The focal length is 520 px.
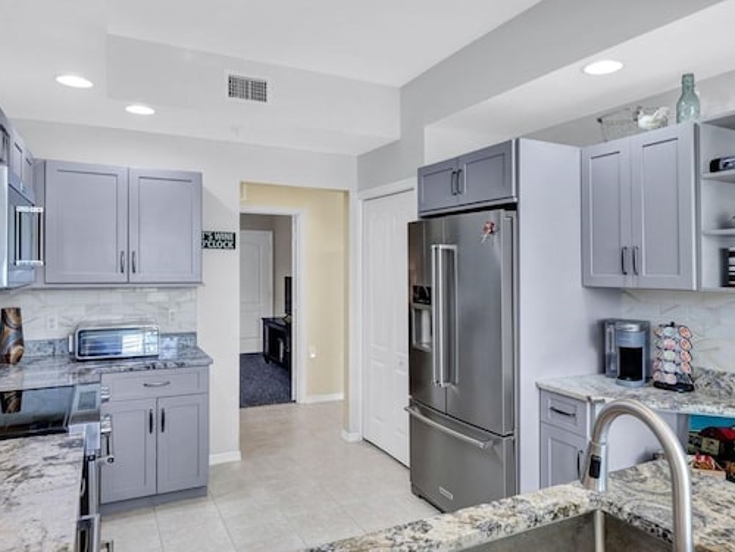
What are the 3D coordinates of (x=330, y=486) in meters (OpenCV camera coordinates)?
(-0.26, 1.46, 3.67)

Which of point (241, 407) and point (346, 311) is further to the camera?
point (241, 407)

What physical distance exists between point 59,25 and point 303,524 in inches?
111

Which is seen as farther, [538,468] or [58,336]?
[58,336]

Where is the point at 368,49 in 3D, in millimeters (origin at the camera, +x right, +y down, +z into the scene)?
(6, -1430, 3263)

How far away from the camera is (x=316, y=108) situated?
3644 millimetres

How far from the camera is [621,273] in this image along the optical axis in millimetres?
2760

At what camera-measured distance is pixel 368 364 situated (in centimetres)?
454

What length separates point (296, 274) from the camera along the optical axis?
5.88 meters

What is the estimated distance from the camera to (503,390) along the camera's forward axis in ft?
9.02

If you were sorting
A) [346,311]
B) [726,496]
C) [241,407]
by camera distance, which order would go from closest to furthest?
[726,496], [346,311], [241,407]

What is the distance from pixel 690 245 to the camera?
96.3 inches

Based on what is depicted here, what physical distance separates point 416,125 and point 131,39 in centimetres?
191

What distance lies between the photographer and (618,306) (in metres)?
3.11

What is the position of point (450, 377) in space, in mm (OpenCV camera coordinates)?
(492, 598, 3097)

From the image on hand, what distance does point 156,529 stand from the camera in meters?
3.08

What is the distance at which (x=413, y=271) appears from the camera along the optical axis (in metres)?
3.47

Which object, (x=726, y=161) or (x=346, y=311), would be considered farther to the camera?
(x=346, y=311)

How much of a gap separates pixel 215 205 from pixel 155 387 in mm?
1462

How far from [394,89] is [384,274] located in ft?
4.75

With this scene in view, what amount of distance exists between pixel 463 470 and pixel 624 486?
1.75m

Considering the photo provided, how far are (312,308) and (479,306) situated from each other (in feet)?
11.0

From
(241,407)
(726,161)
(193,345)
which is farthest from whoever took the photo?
(241,407)
